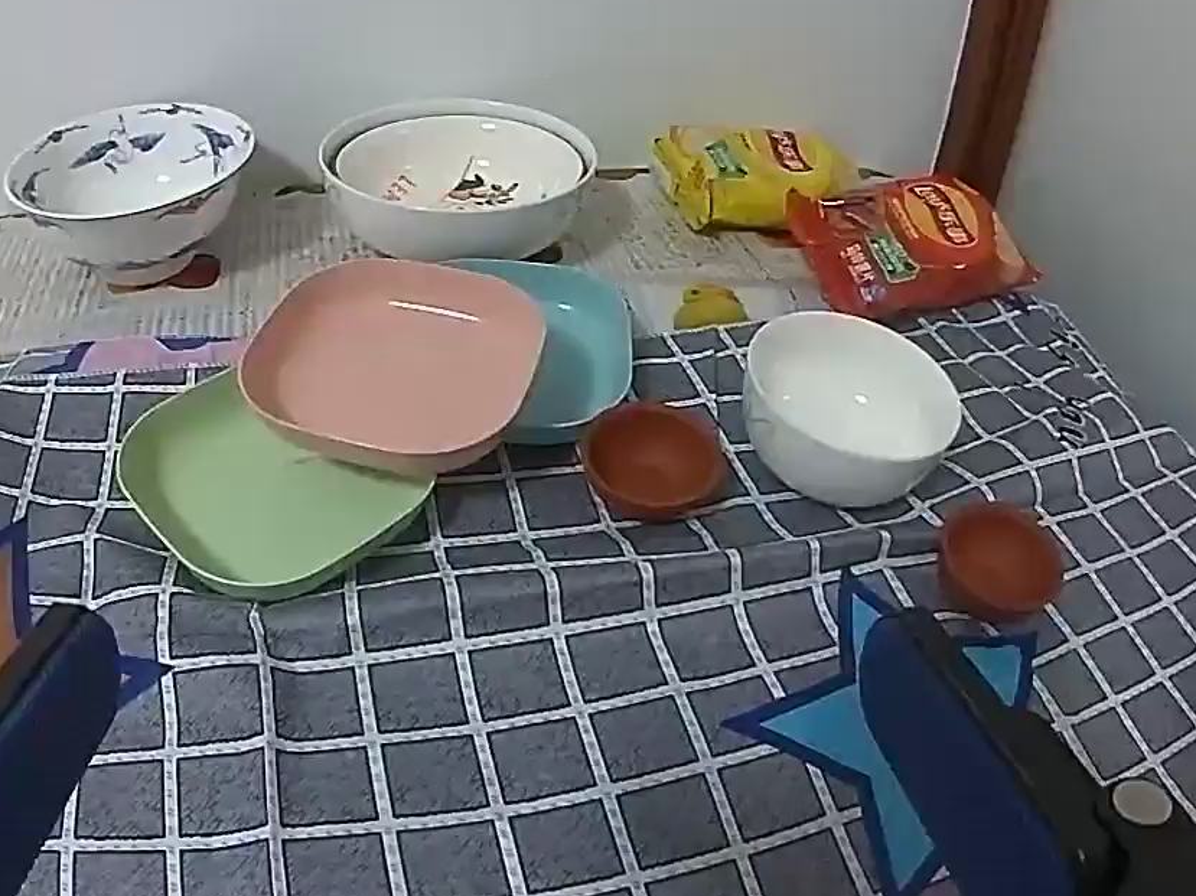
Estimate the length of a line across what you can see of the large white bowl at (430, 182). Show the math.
Physical size: about 19.0 cm
Edge pixels: (325, 180), (590, 180)
Size in pixels = 590 - 325 = 265 px
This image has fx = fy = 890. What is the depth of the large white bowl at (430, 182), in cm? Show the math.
Depth = focal length * physical size / size in pixels = 890 * 19.0 / 265 = 63.8 cm
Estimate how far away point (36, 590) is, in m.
0.36
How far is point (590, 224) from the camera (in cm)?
67.8
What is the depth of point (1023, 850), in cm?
6.6
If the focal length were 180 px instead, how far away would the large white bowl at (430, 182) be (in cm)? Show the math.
Depth = focal length * physical size / size in pixels = 180 * 19.0 / 265 = 12.9 cm
